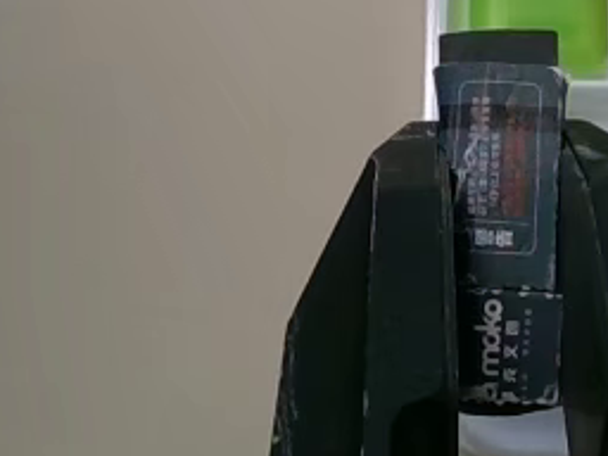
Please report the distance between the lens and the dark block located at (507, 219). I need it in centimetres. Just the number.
10.4

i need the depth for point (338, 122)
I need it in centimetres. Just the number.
17.4

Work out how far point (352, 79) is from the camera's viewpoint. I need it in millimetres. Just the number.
175

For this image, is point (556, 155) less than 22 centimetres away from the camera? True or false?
true

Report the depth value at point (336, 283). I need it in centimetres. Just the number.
9.2

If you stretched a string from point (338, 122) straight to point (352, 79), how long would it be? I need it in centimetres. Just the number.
0.9

